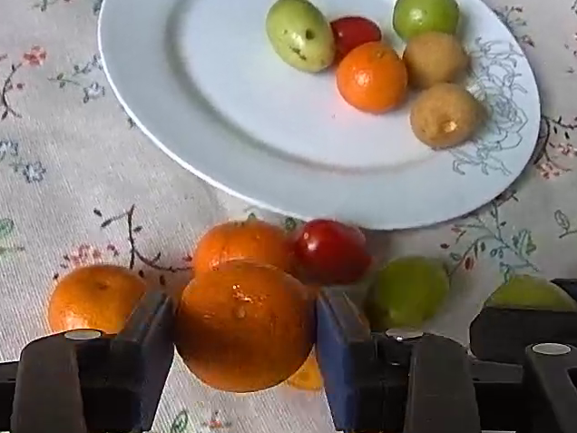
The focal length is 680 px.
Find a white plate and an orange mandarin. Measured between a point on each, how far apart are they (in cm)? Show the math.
White plate: at (231, 106), depth ≈ 27.9 cm
Orange mandarin: at (243, 319), depth ≈ 14.1 cm
Difference in the image plane ≈ 5.3 cm
Depth difference = 27.9 − 14.1 = 13.8 cm
Total distance = √(difference in the image plane² + depth difference²) = √(5.3² + 13.8²) = 14.8 cm
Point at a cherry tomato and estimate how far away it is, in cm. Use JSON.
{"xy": [328, 248], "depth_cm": 21.7}
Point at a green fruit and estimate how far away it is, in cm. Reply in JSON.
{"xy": [405, 291], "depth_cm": 21.5}
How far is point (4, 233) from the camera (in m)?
0.226
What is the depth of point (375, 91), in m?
0.276
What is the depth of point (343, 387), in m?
0.107
